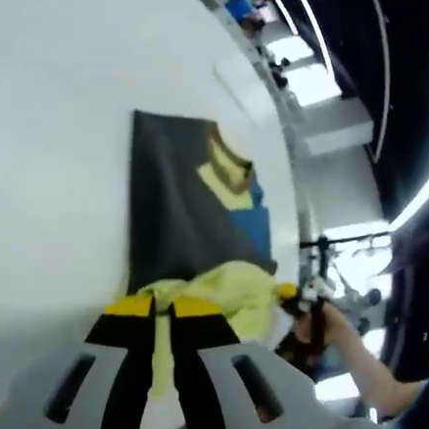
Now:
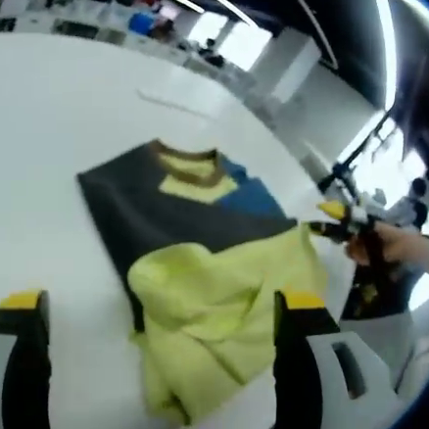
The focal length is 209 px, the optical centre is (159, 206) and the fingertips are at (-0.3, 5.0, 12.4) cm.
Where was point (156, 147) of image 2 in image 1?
[211, 129]
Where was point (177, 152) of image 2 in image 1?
[224, 145]
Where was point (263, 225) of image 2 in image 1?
[254, 254]
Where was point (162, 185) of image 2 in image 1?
[201, 168]
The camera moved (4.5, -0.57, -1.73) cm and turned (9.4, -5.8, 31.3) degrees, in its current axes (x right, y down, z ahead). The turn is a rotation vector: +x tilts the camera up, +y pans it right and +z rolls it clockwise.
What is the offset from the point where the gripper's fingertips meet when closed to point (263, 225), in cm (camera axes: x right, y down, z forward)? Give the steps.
In image 1: (254, 254)
Lens distortion: noticeable, but triangulation still works here
With the camera's turn undone = (254, 254) rotated by (-9.4, 5.8, -31.3) degrees = (305, 225)
Parallax in x = 305 - 263 = 42 px
Pixels from centre = 305 - 159 = 146 px
Depth = (focal length × move right - pixels from centre × move ahead) / parallax = (209 × 4.5 - 146 × (-1.73)) / 42 = (940.5 - (-252.58)) / 42 = 1193.08 / 42 = 28.4 cm
Right of the camera ≈ 15.7 cm
Down from the camera ≈ 2.9 cm
From the fingertips = (right, down, depth) - fingertips = (15.7, 2.9, 28.4) - (-0.3, 5.0, 12.4) = (16.0, -2.1, 16.0) cm
Between the fingers? no
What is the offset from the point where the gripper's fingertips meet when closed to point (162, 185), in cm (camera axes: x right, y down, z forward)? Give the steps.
In image 1: (201, 168)
Lens distortion: small
With the camera's turn undone = (201, 168) rotated by (-9.4, 5.8, -31.3) degrees = (204, 179)
Parallax in x = 204 - 162 = 42 px
Pixels from centre = 204 - 159 = 45 px
Depth = (focal length × move right - pixels from centre × move ahead) / parallax = (209 × 4.5 - 45 × (-1.73)) / 42 = (940.5 - (-77.85)) / 42 = 1018.35 / 42 = 24.2 cm
Right of the camera = (x - centre x) × depth / focal length = (162 - 159) × 24.2 / 209 = 0.3 cm
Down from the camera = (y - centre y) × depth / focal length = (185 - 206) × 24.2 / 209 = -2.4 cm
From the fingertips = (right, down, depth) - fingertips = (0.3, -2.4, 24.2) - (-0.3, 5.0, 12.4) = (0.6, -7.4, 11.8) cm
Between the fingers? no
